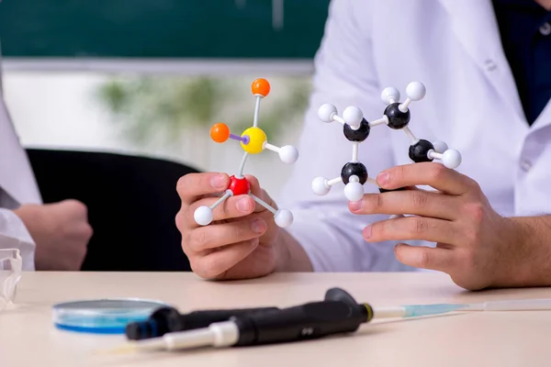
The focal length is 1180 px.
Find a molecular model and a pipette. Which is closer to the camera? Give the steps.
Molecular model: at (362, 133), depth ~ 114.4 cm
Pipette: at (182, 321), depth ~ 92.4 cm
Comparison: 92.4 < 114.4
Answer: pipette
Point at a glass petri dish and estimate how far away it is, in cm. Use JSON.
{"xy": [103, 314], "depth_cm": 98.3}
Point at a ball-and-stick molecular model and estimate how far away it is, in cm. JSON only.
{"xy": [249, 146], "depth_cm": 119.1}
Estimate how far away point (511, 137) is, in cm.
166.7
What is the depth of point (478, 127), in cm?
170.5
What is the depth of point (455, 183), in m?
1.22
